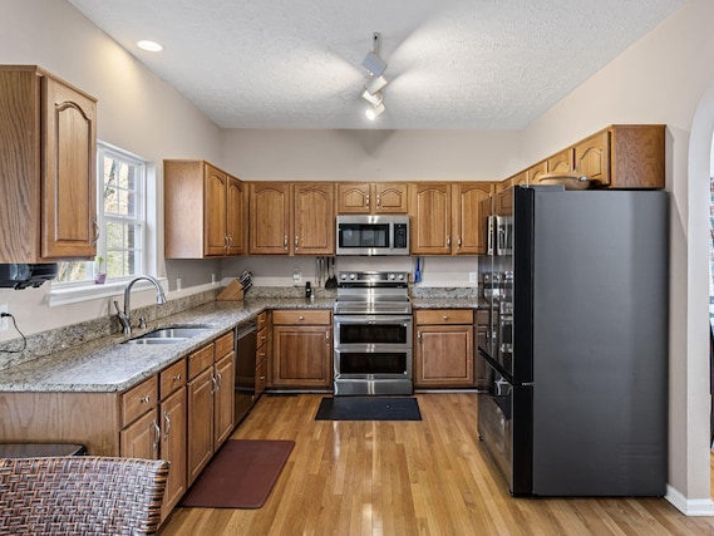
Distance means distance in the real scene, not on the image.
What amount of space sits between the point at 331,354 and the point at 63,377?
9.41ft

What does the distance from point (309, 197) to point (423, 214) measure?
3.89 ft

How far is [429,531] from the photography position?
2375 millimetres

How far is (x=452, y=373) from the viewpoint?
4673 mm

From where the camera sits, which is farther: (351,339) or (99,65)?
(351,339)

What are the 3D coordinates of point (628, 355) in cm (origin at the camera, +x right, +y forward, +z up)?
(149, 265, -48)

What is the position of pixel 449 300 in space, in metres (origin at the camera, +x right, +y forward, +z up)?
(0.96, 5.00, -0.34)

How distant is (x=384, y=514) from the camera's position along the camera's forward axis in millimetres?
2539

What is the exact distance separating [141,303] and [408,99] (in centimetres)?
270

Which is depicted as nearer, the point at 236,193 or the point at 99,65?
the point at 99,65

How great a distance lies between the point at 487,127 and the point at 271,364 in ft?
10.9

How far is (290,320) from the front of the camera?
464cm

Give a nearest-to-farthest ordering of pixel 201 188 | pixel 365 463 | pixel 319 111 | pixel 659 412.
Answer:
pixel 659 412 → pixel 365 463 → pixel 201 188 → pixel 319 111

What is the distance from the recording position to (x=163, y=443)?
235 centimetres

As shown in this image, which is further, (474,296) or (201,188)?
(474,296)

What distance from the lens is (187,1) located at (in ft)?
8.50

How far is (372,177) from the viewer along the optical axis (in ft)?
17.3

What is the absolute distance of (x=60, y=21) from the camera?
8.36 feet

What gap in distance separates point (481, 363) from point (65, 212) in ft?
8.69

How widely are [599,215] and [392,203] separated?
2546 millimetres

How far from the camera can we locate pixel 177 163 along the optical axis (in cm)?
386

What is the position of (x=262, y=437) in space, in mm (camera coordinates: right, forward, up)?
(-696, 3602, -1253)

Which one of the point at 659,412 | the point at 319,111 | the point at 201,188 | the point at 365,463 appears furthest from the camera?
the point at 319,111
